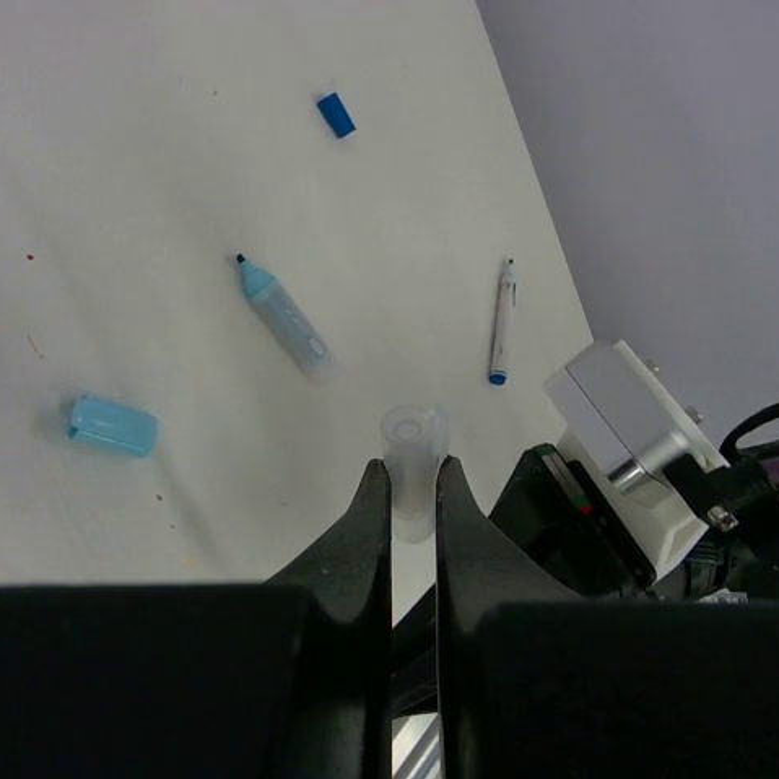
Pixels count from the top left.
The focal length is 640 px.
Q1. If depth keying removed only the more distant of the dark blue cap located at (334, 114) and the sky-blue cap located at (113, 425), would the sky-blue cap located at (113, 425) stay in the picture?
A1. yes

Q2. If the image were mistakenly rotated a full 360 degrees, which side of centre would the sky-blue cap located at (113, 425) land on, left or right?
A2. left

